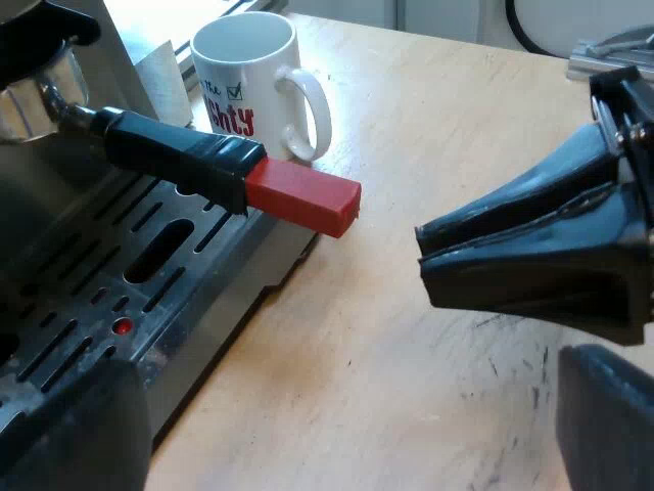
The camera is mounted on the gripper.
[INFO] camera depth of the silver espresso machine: 369 mm
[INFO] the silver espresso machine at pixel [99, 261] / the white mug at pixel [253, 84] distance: 176 mm
